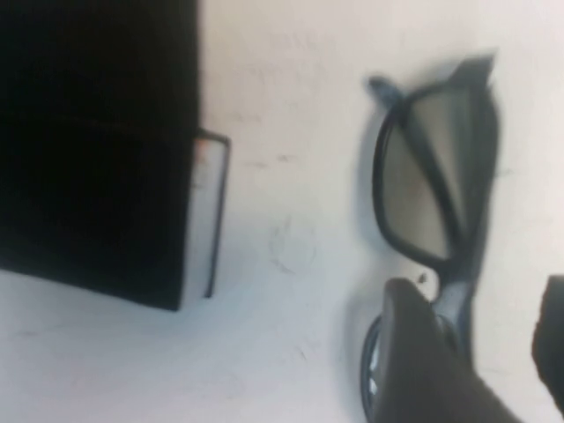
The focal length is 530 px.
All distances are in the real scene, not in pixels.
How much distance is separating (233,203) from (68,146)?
0.069 meters

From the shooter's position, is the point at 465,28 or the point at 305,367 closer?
the point at 465,28

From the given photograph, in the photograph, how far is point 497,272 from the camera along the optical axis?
0.212m

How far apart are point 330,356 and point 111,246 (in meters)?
0.102

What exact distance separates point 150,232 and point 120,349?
78 millimetres

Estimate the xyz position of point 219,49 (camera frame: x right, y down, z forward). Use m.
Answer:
(-0.022, -0.069, 0.219)

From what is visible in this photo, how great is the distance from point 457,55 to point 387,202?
0.061m

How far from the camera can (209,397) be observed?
0.788ft

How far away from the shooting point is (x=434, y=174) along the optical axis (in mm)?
210

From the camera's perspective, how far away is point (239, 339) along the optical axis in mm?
236

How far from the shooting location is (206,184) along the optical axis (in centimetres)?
20.9

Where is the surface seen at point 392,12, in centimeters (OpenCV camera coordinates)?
(4.5, -7.8, 20.3)

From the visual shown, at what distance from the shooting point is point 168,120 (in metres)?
0.196

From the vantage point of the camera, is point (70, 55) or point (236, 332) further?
point (236, 332)

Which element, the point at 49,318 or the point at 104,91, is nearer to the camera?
the point at 104,91

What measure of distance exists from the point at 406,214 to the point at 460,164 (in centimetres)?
2.8

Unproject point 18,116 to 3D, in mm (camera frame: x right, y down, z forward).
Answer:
(-98, -39, 205)

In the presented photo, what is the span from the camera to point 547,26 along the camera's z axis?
0.194 metres

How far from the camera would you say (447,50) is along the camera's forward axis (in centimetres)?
20.3

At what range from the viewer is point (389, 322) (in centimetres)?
8.9

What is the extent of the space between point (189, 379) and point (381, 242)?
10.6 centimetres
